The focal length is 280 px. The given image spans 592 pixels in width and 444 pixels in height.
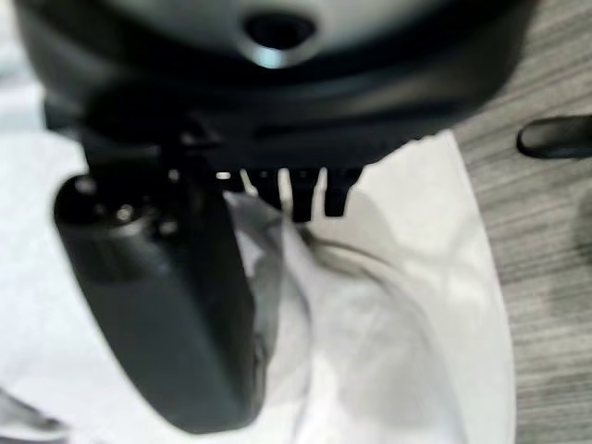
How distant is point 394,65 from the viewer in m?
0.05

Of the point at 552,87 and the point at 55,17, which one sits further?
the point at 552,87

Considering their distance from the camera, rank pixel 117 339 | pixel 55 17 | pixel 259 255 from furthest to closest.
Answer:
pixel 259 255
pixel 117 339
pixel 55 17

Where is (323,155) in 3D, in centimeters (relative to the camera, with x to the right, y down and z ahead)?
(0.7, -1.8, 6.8)

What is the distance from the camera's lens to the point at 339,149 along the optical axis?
0.06 meters

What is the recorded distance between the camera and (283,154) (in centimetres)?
6.6

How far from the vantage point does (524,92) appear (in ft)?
1.72

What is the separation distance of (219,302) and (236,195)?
66mm

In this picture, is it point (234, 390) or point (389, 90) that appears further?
point (234, 390)

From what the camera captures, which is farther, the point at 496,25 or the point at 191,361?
the point at 191,361

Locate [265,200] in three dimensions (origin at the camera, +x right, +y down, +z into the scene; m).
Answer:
(-0.015, -0.015, 0.138)

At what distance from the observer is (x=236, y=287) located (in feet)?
0.25

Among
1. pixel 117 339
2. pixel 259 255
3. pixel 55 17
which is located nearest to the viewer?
pixel 55 17

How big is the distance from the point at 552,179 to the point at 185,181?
2.202 feet

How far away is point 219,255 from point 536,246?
65.6cm

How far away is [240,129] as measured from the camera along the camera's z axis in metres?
0.06

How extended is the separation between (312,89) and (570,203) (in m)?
0.66

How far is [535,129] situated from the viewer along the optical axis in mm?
518

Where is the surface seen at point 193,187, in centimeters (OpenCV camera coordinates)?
(-2.2, -1.0, 6.1)

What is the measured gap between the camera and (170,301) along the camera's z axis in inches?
2.41

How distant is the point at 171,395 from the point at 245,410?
23 millimetres

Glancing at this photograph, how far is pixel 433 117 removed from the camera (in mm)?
55
